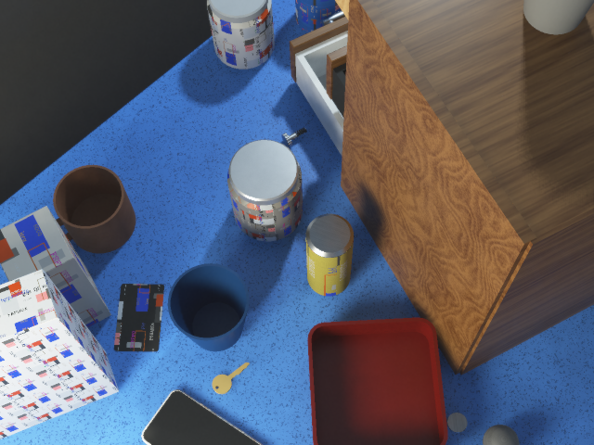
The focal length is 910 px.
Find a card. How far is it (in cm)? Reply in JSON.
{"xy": [139, 317], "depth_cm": 110.9}
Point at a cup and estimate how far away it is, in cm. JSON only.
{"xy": [210, 306], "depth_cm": 110.9}
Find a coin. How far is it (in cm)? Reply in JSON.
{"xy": [457, 422], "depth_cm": 104.6}
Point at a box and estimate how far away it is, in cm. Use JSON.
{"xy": [56, 258], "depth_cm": 94.2}
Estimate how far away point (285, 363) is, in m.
1.081
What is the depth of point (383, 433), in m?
1.042
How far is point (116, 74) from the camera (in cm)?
148.7
